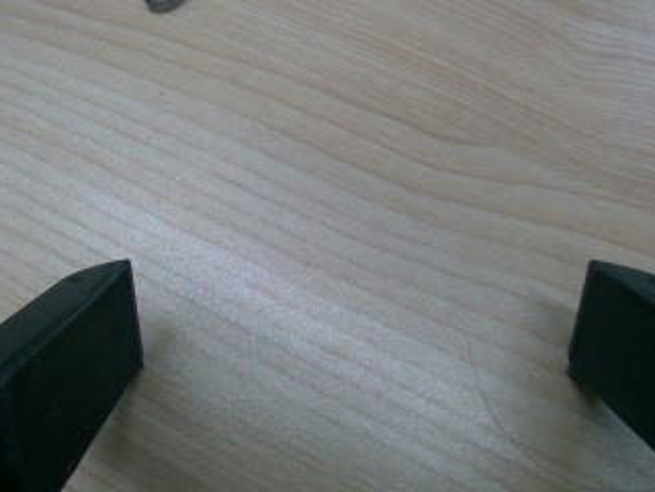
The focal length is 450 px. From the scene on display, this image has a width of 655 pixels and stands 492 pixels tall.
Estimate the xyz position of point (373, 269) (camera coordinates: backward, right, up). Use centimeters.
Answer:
(-10.8, 1.1, -0.6)

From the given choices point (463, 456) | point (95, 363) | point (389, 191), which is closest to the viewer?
point (95, 363)

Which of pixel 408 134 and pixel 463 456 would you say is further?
pixel 408 134

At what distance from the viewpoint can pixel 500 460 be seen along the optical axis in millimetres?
92

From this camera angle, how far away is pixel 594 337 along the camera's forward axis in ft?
0.264

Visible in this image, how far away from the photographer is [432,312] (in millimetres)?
104

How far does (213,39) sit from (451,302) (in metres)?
0.104

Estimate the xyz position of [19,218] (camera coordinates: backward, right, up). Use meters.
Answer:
(-0.112, -0.080, 0.007)

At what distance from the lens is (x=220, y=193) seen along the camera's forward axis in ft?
0.378

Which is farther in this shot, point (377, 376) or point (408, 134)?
point (408, 134)

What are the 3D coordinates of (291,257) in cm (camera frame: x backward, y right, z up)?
(-10.9, -0.9, -0.3)

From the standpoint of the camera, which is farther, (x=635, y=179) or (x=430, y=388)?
(x=635, y=179)

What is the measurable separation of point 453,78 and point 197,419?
0.113 metres

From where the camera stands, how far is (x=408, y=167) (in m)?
0.119

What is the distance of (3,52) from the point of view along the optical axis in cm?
13.3

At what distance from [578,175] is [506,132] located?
2.2 centimetres

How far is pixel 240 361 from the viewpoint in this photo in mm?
99

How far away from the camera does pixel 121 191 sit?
11.5 centimetres

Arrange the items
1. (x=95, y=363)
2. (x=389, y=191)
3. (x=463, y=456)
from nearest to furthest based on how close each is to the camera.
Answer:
1. (x=95, y=363)
2. (x=463, y=456)
3. (x=389, y=191)

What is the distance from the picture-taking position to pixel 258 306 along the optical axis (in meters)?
0.104

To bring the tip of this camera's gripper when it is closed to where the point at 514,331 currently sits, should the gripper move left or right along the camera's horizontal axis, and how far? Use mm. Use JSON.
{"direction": "right", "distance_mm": 37}

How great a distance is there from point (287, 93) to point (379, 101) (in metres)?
0.026

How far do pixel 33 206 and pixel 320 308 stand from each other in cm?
8.0

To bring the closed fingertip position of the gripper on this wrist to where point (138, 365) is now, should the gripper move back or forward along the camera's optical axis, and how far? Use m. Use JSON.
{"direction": "back", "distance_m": 0.018}

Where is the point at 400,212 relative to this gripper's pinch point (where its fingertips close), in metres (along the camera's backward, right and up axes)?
(-0.001, 0.013, 0.015)

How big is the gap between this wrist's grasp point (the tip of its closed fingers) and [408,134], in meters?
0.042

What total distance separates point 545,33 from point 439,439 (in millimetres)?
122
